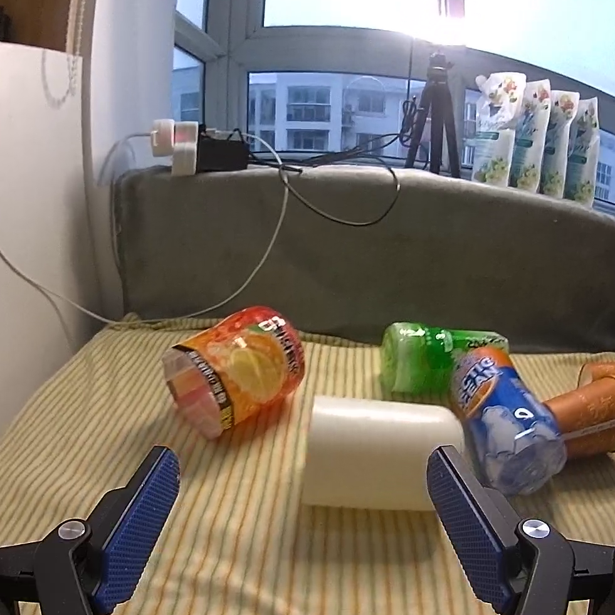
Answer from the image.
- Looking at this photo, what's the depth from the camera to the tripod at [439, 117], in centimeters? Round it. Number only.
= 47
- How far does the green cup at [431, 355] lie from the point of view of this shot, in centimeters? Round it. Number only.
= 33
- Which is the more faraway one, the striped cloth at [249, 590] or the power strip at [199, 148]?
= power strip
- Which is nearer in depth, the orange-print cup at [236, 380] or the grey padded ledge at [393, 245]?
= orange-print cup
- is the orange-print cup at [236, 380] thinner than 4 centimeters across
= no
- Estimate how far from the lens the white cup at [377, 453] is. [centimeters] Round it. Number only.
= 21
